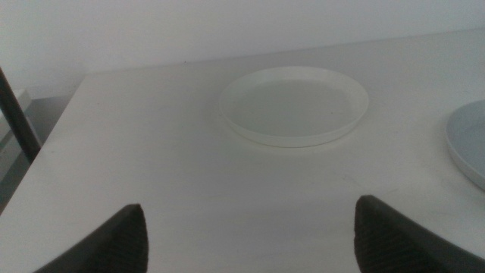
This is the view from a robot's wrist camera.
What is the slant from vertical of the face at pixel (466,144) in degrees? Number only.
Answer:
88
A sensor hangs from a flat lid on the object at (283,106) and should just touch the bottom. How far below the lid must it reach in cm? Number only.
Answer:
1.4
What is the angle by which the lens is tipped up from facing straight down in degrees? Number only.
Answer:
56
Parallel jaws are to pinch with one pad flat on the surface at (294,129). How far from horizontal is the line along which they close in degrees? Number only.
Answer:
89
